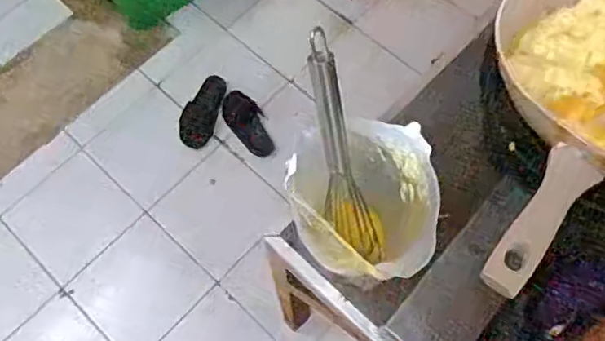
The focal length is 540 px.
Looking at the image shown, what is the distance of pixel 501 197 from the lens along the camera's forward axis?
0.606 m

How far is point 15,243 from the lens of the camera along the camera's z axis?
5.183 ft

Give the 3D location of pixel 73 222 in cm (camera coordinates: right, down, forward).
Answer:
(-67.5, 15.3, 160.7)

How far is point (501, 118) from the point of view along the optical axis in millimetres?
611

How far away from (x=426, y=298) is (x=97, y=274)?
1218 millimetres

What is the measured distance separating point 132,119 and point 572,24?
1319 millimetres

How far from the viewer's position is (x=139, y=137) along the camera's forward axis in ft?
5.479

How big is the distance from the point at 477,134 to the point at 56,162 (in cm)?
135.4

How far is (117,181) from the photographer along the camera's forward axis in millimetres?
1644

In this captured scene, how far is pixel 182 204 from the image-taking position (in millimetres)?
1641

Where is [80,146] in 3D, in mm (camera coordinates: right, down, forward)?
(-661, -72, 1620)

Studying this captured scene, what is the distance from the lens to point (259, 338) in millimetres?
1517

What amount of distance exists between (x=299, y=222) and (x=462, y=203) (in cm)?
19.0

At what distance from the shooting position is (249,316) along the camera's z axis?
60.26 inches

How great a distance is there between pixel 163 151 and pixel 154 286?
16.15 inches

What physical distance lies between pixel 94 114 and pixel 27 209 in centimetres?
33.6

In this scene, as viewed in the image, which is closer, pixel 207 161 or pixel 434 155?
pixel 434 155

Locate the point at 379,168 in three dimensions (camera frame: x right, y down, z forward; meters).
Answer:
(0.092, -0.002, 0.651)

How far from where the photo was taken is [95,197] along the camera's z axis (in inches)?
63.76

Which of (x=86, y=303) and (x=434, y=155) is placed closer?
(x=434, y=155)
